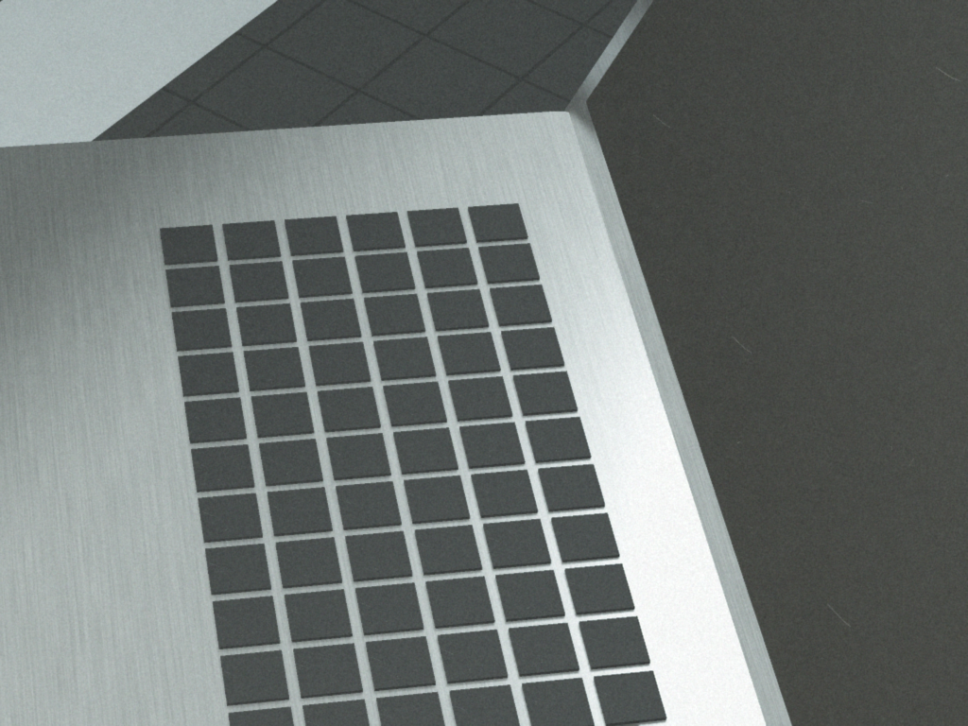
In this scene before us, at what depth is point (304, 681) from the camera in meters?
0.700

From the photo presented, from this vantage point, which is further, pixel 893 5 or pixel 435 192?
pixel 435 192

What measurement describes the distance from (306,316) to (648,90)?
0.129 meters

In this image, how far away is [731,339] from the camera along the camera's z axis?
0.759 meters

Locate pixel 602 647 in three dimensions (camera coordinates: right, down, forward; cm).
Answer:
(3.1, 7.5, 71.4)

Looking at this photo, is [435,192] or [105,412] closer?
[105,412]

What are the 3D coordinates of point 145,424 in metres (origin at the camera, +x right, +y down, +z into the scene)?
(-0.095, 0.017, 0.765)

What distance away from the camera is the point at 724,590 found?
0.732 metres

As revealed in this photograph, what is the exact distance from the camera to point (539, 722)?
0.694 m

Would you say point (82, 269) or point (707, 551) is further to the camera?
point (82, 269)

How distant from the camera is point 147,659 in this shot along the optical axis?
70.3cm

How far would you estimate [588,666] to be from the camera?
71.0cm

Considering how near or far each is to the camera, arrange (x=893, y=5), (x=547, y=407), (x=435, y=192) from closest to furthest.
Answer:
(x=893, y=5) → (x=547, y=407) → (x=435, y=192)

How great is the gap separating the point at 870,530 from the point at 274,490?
0.556 ft

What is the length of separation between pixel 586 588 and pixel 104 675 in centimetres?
13.0

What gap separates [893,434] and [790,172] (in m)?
0.103

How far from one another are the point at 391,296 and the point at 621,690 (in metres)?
0.161

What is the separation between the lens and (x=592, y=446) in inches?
30.30

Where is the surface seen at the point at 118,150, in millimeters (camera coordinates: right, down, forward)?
(-114, -66, 853)

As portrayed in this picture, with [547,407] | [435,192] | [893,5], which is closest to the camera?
[893,5]

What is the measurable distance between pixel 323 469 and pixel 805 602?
5.67 inches

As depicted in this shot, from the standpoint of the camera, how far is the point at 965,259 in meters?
0.673

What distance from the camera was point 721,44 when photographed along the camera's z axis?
804 millimetres
